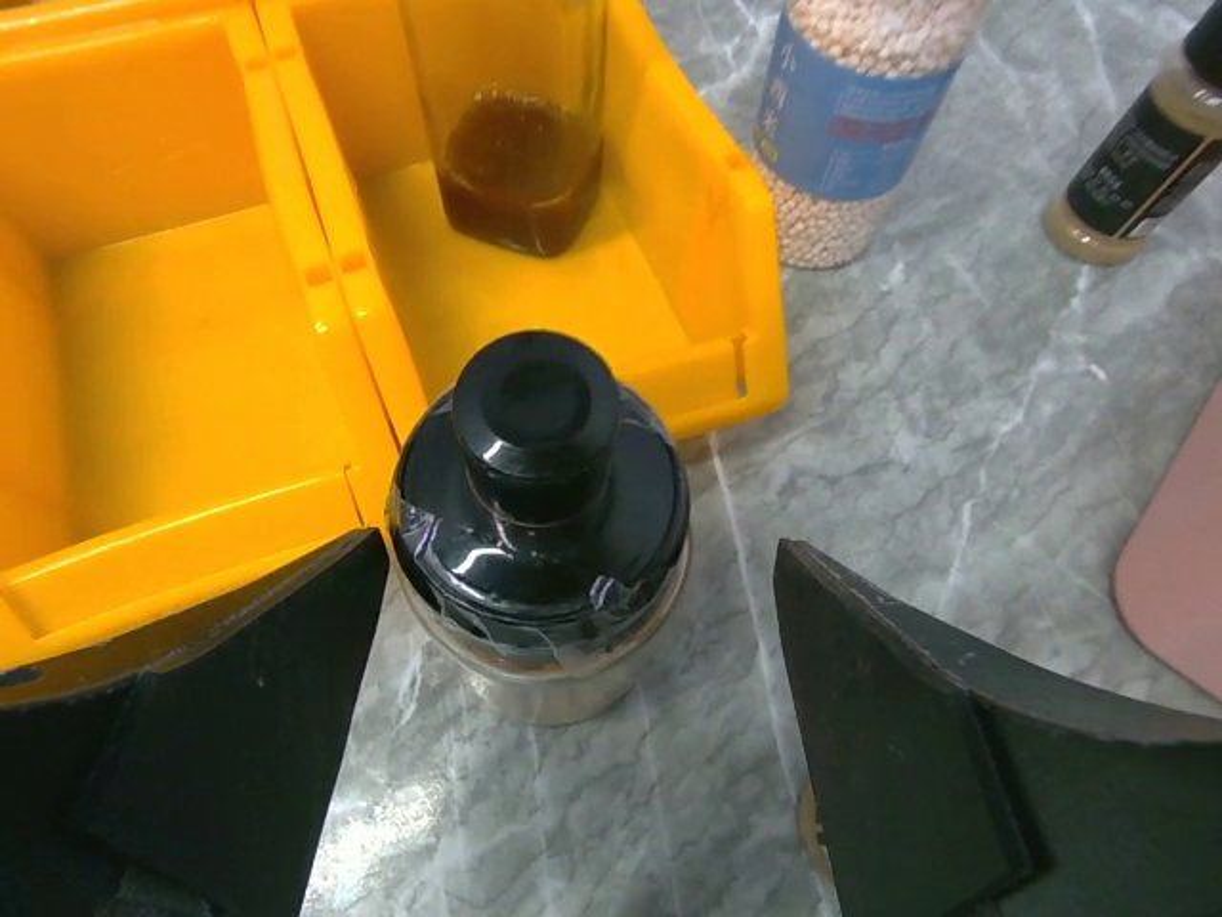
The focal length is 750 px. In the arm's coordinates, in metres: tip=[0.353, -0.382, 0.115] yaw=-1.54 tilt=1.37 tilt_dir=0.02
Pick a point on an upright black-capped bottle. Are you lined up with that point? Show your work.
Upright black-capped bottle: at (541, 516)
Spot straight below the gripper: (578, 552)
Error right in the picture ≈ -0.006 m
Error up in the picture ≈ -0.007 m (measured parallel to the ground, though from here the point appears above the landing spot)
Picture right, in the arm's axes = (cos(yaw), sin(yaw)) = (cos(-1.54), sin(-1.54)) = (0.031, -1.000)
Picture up, in the arm's axes = (-sin(yaw), cos(yaw)) = (1.000, 0.031)
Move = error right × picture right + error up × picture up = -0.006 × (0.031, -1.000) + (-0.007) × (1.000, 0.031) = (-0.007, 0.006) m
New position = tip + move = (0.353, -0.382) + (-0.007, 0.006) = (0.346, -0.376) m
Length of the move = √((-0.007)² + 0.006²) = 0.009 m
Lined up (within 0.02 m)? 0.009 < 0.02, so yes
